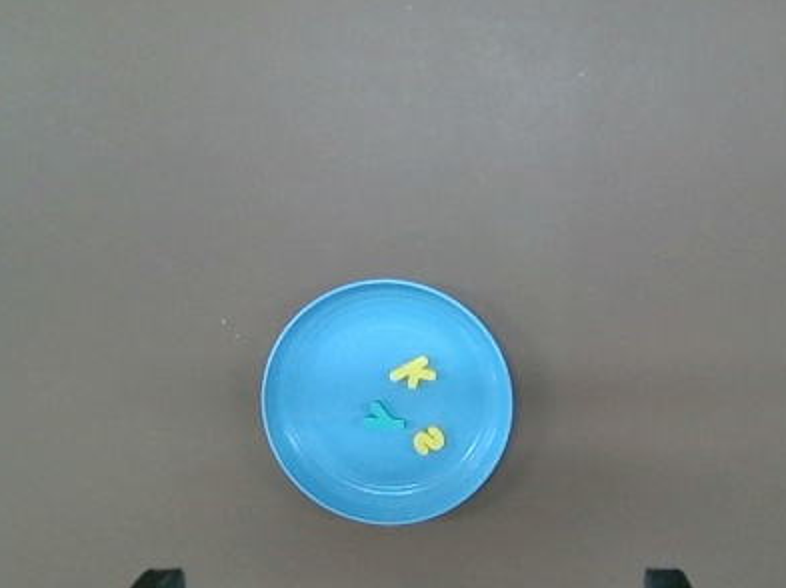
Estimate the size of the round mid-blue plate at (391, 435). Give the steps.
True size ~ 19.8 cm
Edges: (263, 403), (513, 403)
Apparent size = 513 - 263 = 250 px
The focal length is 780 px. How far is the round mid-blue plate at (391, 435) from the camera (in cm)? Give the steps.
Distance = focal length * true size / apparent size = 780 * 19.8 / 250 = 61.8 cm
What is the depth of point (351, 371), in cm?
62.3
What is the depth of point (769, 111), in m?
0.597
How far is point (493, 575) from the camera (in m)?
0.649
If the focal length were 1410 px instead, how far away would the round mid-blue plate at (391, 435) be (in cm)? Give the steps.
Distance = focal length * true size / apparent size = 1410 * 19.8 / 250 = 111.7 cm
